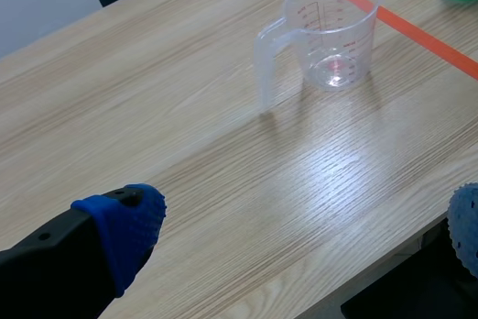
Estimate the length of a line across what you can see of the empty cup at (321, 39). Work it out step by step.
Physical size ≈ 11.4 cm
Edge pixels: (254, 48), (373, 33)
Size in pixels = √((373 − 254)² + (48 − 33)²) = 120 px
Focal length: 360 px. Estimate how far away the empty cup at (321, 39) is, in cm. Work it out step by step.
Depth = focal length × physical size / size in pixels = 360 × 11.4 / 120 = 34.2 cm
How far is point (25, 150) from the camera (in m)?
0.435
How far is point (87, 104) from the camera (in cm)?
46.2
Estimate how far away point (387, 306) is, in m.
0.483
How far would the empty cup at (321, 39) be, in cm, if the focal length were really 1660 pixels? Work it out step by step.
Depth = focal length × physical size / size in pixels = 1660 × 11.4 / 120 = 157.7 cm
